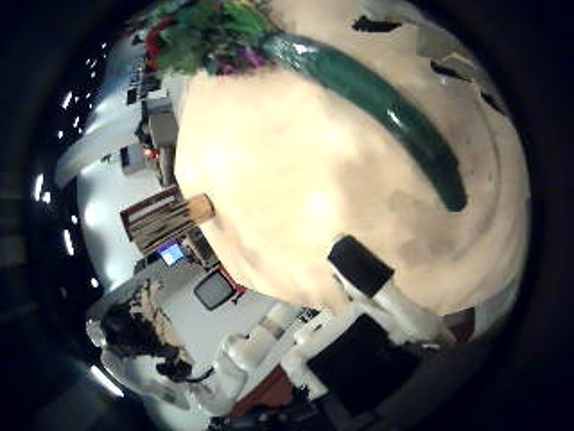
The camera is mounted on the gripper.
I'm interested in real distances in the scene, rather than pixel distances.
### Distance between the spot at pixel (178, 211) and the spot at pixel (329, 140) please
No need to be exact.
roughly 0.44 m

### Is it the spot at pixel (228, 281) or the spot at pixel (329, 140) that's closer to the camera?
The spot at pixel (329, 140) is closer.

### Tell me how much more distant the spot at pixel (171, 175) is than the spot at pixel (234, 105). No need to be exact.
Around 2.36 m, I think.

